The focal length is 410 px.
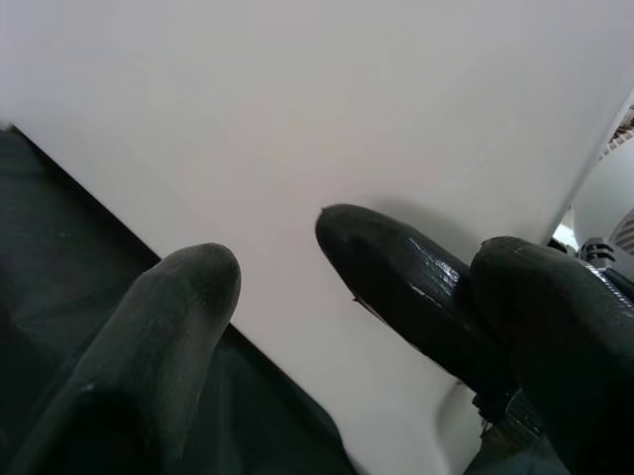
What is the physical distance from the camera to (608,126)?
0.11 m

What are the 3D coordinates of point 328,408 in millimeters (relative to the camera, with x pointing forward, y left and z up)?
(207, -4, -91)

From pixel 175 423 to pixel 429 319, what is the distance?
62 mm

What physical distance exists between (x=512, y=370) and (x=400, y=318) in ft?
0.10

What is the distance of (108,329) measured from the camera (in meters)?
0.06

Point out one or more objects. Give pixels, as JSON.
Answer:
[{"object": "panel", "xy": [347, 99]}]

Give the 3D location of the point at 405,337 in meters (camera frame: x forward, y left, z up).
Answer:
(0.107, -0.023, -0.028)

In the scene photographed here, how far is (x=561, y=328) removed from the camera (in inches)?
2.67

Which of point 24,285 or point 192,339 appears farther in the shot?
point 24,285

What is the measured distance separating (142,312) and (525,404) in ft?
0.27

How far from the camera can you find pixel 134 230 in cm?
28.5

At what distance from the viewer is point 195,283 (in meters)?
0.08

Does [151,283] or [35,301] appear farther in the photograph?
[35,301]

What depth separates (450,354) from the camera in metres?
0.10

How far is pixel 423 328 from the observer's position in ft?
0.33

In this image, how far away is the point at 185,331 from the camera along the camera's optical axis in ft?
0.22

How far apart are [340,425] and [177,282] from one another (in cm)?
16.5

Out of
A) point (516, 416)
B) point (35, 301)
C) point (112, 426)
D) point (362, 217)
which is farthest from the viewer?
point (35, 301)
